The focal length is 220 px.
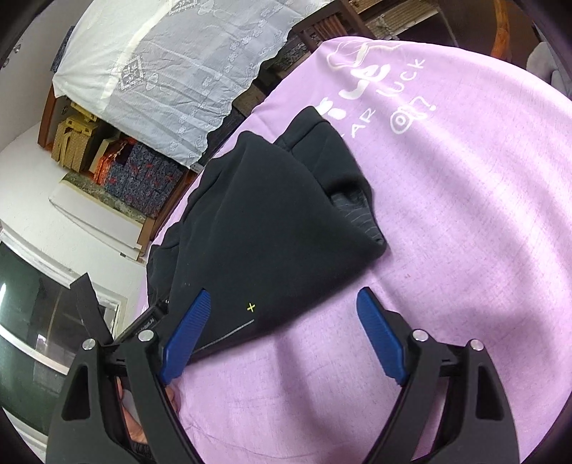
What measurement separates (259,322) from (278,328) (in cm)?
1.5

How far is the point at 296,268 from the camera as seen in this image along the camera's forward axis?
0.14 m

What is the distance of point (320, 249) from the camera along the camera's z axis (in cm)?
13.3

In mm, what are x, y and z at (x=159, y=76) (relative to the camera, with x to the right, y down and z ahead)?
(-569, -723, 697)

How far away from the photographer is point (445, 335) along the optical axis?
0.266 ft

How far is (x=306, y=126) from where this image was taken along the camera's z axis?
21.1 centimetres

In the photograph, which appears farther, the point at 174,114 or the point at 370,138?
the point at 174,114

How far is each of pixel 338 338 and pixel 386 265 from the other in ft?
0.18

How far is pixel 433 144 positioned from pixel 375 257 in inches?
3.82

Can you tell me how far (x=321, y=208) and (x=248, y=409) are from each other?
163 millimetres

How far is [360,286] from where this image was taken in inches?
4.97

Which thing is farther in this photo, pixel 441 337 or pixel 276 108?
pixel 276 108

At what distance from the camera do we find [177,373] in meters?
0.06

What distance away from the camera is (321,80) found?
0.32m

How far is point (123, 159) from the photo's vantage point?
1.17m

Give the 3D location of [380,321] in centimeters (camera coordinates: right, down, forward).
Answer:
(4.1, 3.8, 8.1)

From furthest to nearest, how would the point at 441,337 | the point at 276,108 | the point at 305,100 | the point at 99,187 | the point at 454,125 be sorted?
the point at 99,187 > the point at 276,108 > the point at 305,100 > the point at 454,125 > the point at 441,337

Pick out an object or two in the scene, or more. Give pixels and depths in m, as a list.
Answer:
- purple cloth (447, 214): 0.105 m
- sweatshirt (272, 221): 0.157 m
